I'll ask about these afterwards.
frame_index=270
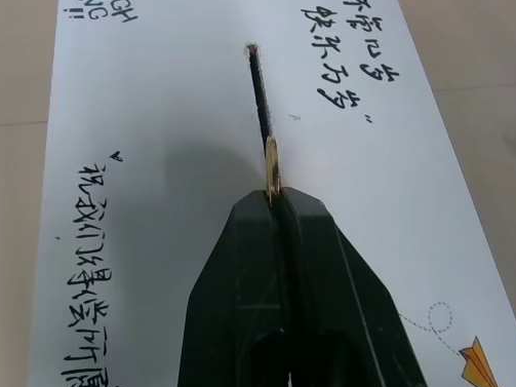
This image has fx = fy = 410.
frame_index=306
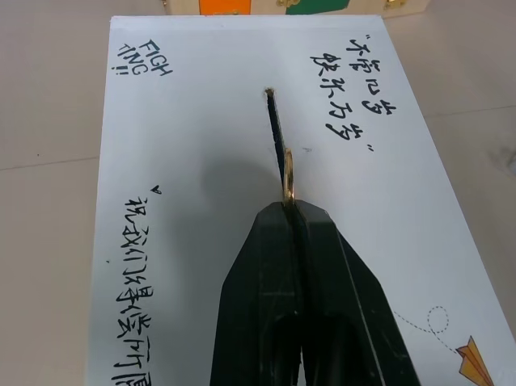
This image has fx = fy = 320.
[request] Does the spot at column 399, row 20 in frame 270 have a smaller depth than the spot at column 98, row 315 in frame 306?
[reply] No
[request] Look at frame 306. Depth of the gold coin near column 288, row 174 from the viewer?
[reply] Around 11.0 cm
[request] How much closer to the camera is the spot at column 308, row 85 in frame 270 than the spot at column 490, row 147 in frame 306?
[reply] 17.2 cm
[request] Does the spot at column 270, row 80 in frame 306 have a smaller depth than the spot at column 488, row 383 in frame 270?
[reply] No
